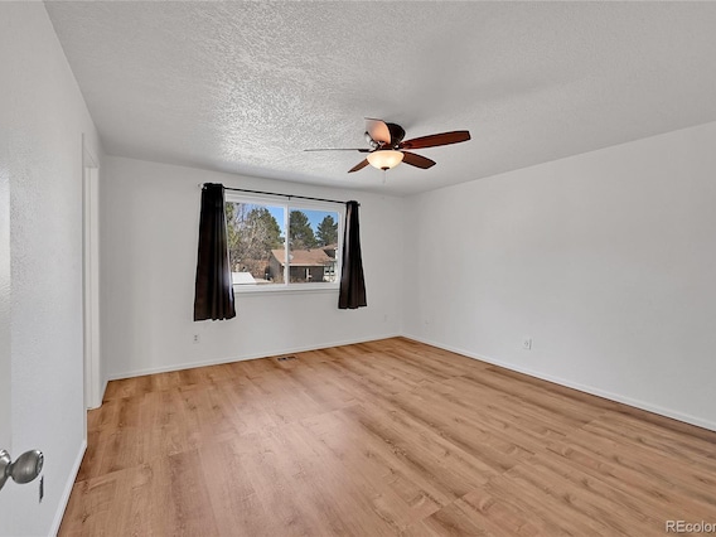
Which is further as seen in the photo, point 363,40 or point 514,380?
point 514,380

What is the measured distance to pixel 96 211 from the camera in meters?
2.66

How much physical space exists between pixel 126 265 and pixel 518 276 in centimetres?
427

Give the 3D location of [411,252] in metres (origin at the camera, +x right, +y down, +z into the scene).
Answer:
(0.84, -0.25, 5.25)

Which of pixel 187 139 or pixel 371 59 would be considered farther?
pixel 187 139

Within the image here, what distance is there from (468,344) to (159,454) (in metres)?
3.58

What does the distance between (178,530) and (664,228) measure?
3.93m

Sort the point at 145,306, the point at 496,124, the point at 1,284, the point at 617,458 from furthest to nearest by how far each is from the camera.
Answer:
the point at 145,306, the point at 496,124, the point at 617,458, the point at 1,284

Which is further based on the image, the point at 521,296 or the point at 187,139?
the point at 521,296

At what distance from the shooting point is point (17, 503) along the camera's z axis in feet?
3.35

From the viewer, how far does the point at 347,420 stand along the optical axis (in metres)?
2.56

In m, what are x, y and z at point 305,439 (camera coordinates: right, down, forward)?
(-0.37, 1.20, 2.29)

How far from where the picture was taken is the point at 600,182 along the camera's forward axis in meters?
3.15

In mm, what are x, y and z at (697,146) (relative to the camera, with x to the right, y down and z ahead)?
(2614, -938, 2643)

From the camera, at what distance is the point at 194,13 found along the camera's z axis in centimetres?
139

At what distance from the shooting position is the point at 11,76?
999 millimetres

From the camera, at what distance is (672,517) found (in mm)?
1686

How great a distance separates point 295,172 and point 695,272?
3710 millimetres

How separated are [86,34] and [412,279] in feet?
14.7

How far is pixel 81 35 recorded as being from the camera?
1.50 metres

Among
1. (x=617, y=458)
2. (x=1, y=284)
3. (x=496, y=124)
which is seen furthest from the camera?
(x=496, y=124)

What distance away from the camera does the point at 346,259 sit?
4.71 metres

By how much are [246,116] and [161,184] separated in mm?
1761
